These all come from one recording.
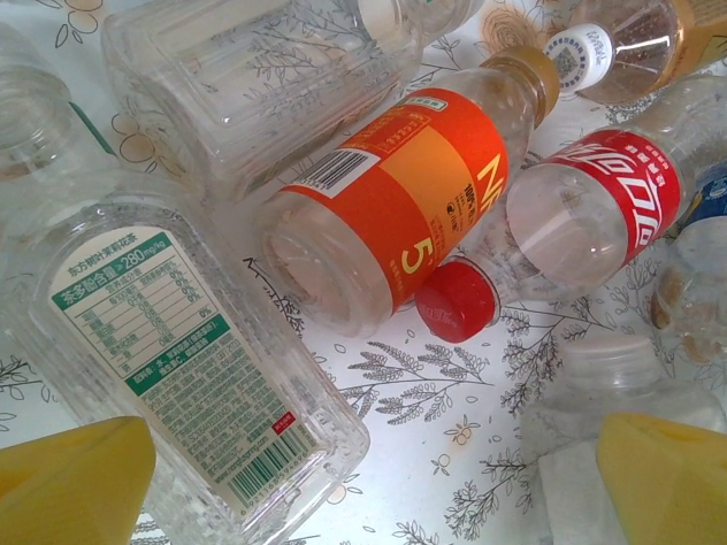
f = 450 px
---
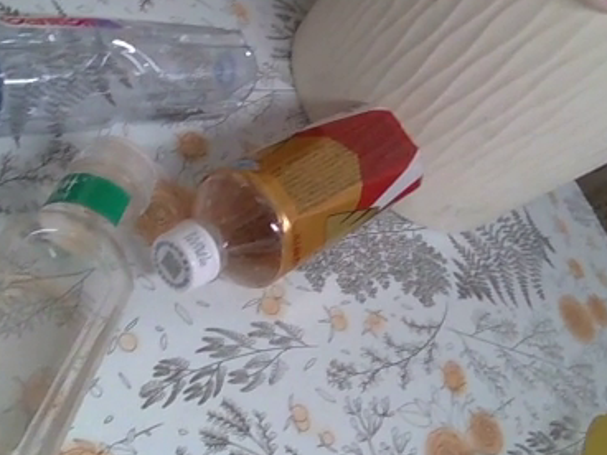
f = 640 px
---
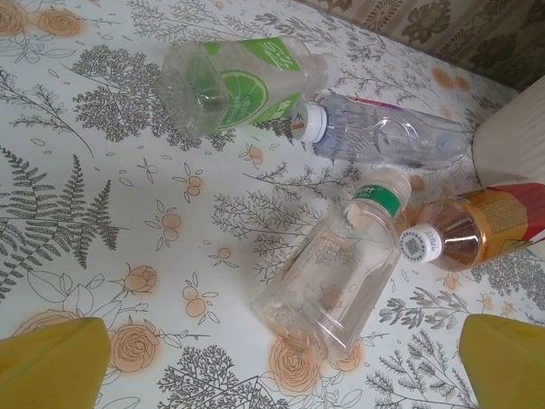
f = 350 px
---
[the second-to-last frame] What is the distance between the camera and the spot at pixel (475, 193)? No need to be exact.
~439 millimetres
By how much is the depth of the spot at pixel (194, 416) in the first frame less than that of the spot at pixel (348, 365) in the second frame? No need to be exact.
264 millimetres
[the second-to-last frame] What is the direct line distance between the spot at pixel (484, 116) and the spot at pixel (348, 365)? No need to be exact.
~164 millimetres
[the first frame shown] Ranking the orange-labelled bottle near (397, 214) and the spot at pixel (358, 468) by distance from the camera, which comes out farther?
the spot at pixel (358, 468)
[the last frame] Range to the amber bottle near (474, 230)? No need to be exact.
~281 millimetres
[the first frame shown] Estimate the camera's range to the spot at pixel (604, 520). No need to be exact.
~201 millimetres
